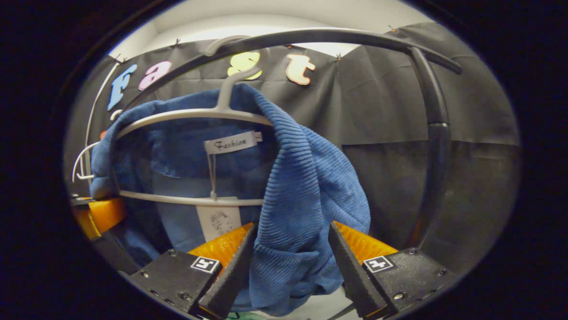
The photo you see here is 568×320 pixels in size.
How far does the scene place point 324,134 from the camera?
0.854 metres

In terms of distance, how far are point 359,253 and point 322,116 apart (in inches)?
34.59

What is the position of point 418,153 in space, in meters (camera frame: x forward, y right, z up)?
(0.424, 0.522, 0.036)

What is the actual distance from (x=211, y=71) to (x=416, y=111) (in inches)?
39.94

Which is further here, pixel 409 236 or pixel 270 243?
pixel 409 236

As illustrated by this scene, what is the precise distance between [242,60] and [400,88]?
0.849 metres

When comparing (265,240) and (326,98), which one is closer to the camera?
(265,240)

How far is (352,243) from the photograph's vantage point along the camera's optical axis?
9.4 centimetres

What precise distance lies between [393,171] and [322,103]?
592mm

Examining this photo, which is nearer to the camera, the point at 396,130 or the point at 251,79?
the point at 396,130

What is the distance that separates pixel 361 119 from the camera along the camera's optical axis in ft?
2.407

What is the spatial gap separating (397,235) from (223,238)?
729 mm

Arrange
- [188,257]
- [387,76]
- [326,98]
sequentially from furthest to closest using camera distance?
[326,98] > [387,76] > [188,257]

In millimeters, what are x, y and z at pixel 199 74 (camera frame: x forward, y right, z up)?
(616, -467, 533)

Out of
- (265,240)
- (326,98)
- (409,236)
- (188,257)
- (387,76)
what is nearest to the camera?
(188,257)

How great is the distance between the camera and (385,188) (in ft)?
1.907

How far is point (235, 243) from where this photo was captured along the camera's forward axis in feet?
0.337

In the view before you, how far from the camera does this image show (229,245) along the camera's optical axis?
96 mm

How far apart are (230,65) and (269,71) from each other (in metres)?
0.232

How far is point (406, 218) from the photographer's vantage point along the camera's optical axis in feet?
1.463

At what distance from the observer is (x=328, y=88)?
876mm

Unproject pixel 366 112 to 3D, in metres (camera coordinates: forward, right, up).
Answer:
(0.697, 0.436, 0.292)

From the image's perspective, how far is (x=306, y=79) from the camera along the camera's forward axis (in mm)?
793
